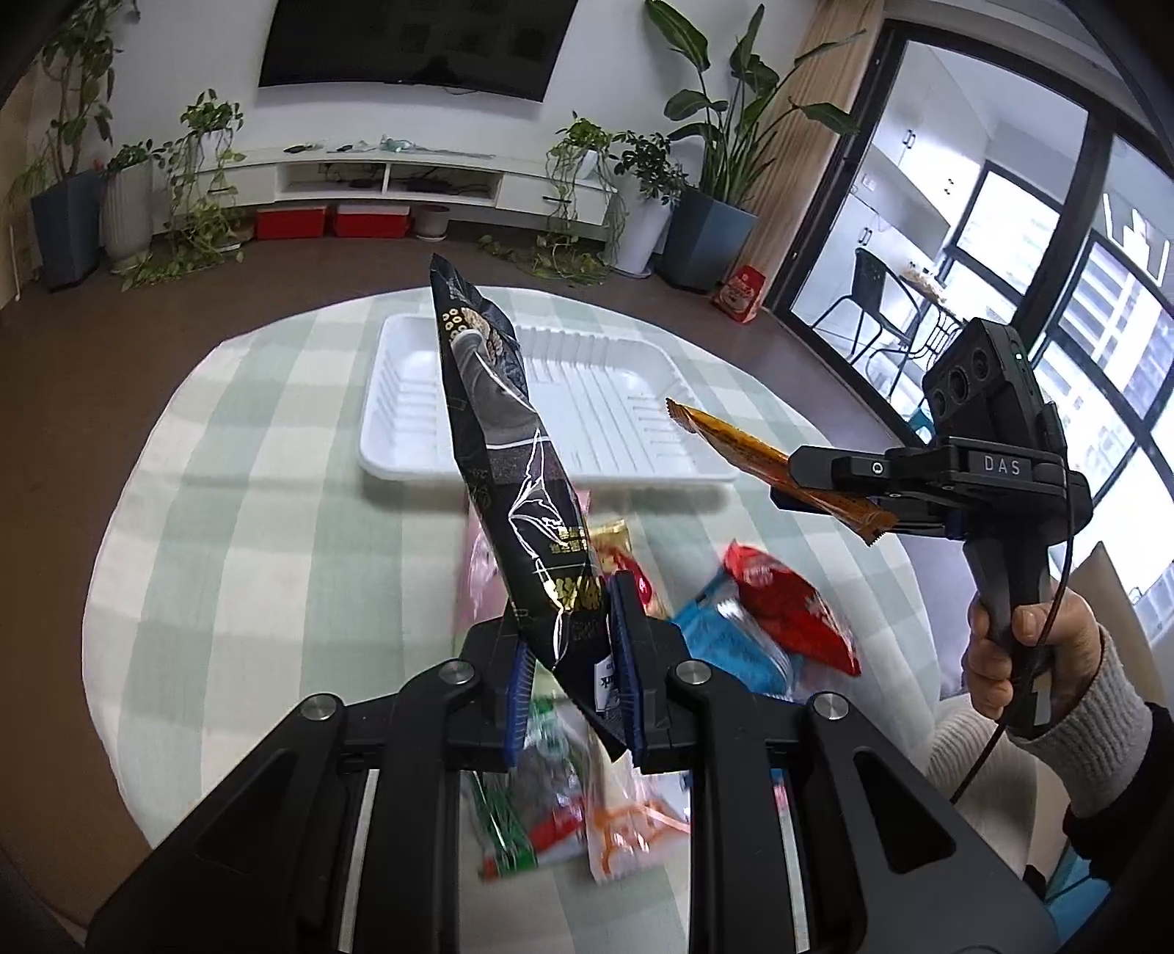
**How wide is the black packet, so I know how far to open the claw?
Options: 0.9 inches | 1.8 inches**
0.9 inches

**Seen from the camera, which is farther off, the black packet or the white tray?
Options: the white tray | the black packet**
the white tray

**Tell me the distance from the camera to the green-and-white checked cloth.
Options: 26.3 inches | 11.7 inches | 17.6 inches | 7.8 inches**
7.8 inches

